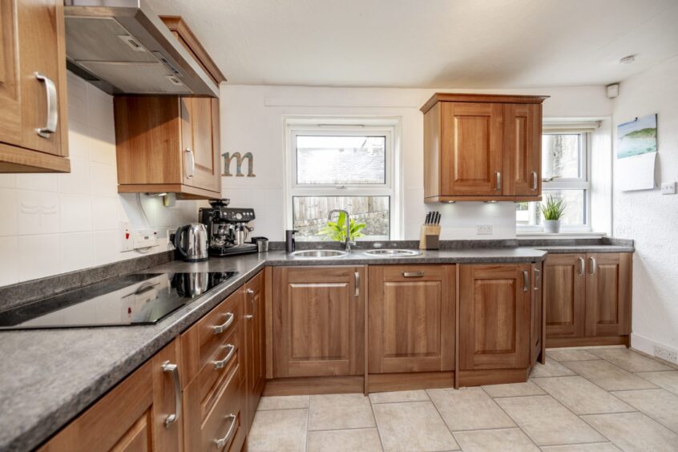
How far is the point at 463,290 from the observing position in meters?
2.05

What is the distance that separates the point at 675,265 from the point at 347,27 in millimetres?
2921

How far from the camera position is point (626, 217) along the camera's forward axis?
266 centimetres

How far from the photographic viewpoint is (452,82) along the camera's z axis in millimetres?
2584

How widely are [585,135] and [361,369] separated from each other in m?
3.02

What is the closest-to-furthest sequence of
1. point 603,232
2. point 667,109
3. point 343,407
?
point 343,407, point 667,109, point 603,232

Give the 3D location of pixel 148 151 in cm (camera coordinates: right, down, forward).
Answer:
(-95, -37, 154)

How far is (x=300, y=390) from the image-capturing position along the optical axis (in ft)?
6.72

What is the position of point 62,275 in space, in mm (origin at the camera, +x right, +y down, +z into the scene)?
(-1052, 188, 1168)

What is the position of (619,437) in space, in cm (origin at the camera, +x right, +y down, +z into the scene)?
(145, 109, 159)

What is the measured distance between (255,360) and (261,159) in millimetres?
1591

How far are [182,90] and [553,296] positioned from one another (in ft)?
9.89

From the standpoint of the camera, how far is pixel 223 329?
116 cm

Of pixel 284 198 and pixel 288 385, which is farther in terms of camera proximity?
pixel 284 198

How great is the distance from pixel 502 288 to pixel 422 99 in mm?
1678

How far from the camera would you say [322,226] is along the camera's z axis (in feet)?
9.20

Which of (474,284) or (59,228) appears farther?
(474,284)

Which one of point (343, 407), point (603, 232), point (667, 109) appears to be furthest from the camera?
point (603, 232)

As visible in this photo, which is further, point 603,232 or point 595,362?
point 603,232

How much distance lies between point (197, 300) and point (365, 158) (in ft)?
7.03

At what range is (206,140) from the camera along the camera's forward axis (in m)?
1.86

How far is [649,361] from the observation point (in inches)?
94.3

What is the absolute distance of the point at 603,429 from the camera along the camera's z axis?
1.65 m
